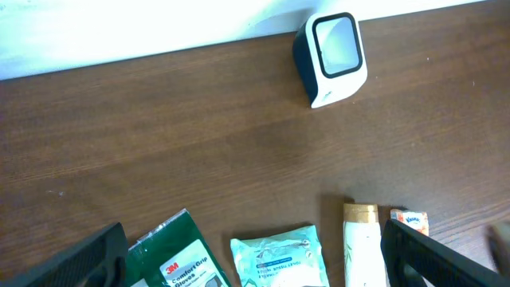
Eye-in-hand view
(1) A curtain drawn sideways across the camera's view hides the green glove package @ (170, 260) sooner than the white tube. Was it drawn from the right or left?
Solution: Left
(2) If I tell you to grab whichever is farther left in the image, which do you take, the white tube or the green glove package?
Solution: The green glove package
